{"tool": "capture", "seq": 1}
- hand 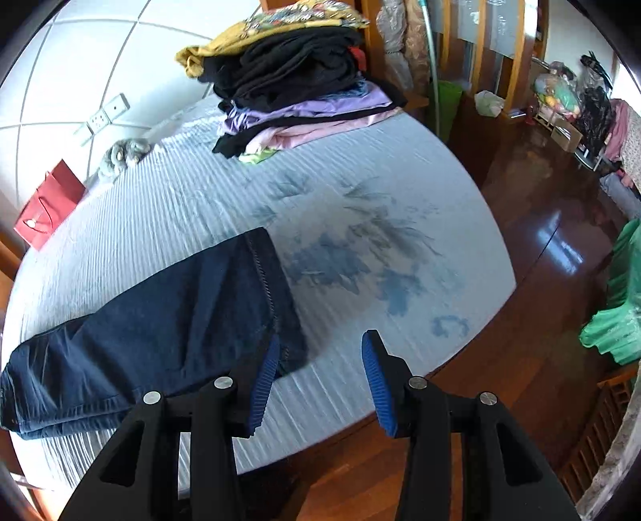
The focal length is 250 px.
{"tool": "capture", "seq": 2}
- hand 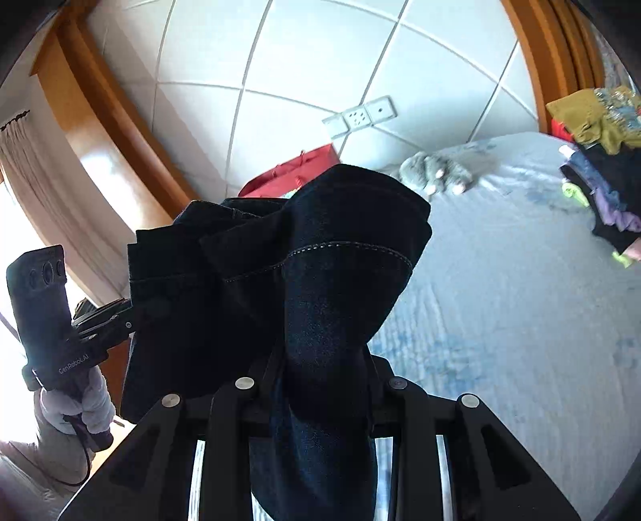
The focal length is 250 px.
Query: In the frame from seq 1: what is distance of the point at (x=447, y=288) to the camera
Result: 7.5 inches, roughly.
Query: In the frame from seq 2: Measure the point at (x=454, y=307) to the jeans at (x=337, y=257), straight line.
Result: About 10.5 inches, straight-line.
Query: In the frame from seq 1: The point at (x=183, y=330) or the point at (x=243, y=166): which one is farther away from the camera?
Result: The point at (x=243, y=166), by depth.
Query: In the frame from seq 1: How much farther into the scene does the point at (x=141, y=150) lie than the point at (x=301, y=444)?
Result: Around 10.1 inches, I think.
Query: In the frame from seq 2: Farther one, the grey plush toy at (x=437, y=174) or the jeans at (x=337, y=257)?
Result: The farther one is the grey plush toy.
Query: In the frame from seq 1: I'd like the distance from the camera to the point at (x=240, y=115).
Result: It's 10.6 inches away.
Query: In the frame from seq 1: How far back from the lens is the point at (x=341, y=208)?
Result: I'd estimate 9.7 inches.
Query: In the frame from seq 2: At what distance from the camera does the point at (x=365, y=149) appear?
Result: Depth: 30.7 inches.
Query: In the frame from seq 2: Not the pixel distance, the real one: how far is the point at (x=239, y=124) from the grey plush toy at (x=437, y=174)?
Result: 27.5 inches or so.
